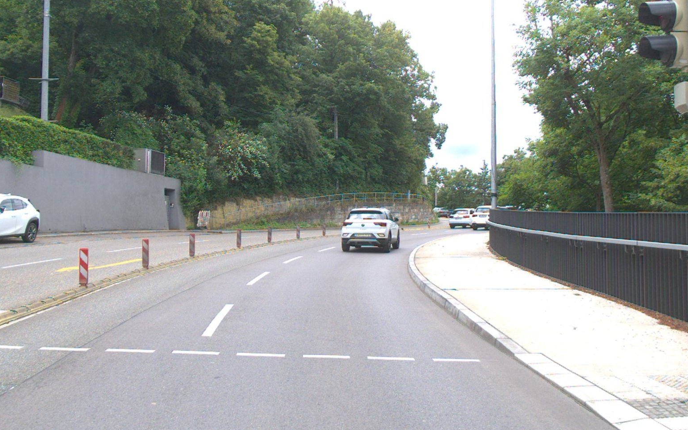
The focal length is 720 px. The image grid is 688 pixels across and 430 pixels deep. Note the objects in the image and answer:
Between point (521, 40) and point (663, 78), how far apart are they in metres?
4.06

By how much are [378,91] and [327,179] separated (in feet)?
26.1

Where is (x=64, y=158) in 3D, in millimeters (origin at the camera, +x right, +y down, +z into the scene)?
(-12189, -2346, 30865)

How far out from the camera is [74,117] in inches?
1614

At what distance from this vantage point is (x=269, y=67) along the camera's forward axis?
5661 centimetres

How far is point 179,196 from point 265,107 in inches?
600

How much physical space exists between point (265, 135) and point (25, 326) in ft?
140

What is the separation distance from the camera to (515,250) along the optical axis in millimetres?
18822

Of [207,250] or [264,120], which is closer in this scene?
[207,250]

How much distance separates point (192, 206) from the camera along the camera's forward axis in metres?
41.2

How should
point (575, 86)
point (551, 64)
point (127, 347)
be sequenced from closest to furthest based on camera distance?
1. point (127, 347)
2. point (551, 64)
3. point (575, 86)

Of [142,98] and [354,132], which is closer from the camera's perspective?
[142,98]

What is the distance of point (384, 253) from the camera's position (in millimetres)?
25823

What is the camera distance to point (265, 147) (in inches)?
1880

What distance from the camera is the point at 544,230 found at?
15.1m

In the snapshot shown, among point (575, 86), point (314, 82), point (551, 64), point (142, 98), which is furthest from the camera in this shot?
point (314, 82)

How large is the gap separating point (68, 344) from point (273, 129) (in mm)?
43726

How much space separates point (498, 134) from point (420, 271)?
11.5 m

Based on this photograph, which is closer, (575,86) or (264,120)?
(575,86)

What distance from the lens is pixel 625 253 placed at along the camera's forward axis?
11.5 metres

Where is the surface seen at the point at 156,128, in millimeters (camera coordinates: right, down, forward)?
(-11557, -5105, 43932)

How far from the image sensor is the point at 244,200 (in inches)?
1893

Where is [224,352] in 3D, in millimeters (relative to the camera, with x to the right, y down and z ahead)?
(-1297, 1413, 7737)
